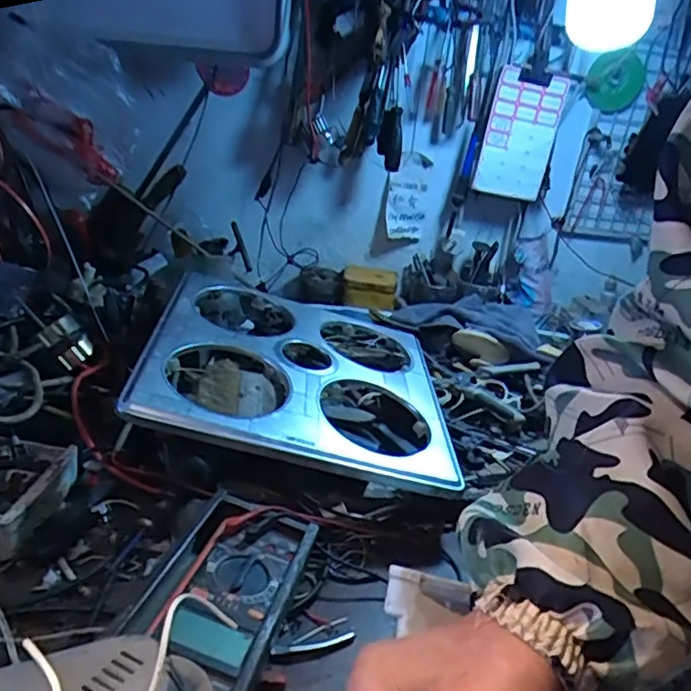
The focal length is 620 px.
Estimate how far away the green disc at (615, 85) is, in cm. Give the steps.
Opposite edges: (615, 51), (615, 113)
Actual span ≈ 10.9 cm
Span in the image = 113 - 51 = 62 px
Distance from the camera = focal length · actual span / span in the image = 620 · 10.9 / 62 = 109.0 cm
